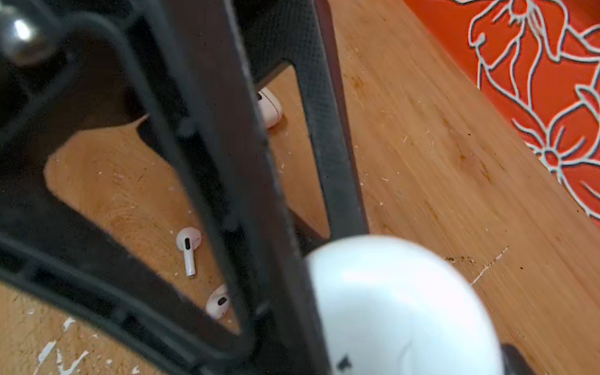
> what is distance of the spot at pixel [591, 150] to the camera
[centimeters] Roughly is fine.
Roughly 57 centimeters
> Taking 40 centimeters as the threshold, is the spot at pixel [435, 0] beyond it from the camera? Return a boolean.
True
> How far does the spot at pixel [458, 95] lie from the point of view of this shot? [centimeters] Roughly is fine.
Roughly 63 centimeters
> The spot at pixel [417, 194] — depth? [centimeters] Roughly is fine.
Roughly 47 centimeters
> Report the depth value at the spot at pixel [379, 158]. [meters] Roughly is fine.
Roughly 0.48 meters
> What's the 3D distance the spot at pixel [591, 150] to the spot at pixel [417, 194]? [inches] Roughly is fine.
Roughly 12 inches
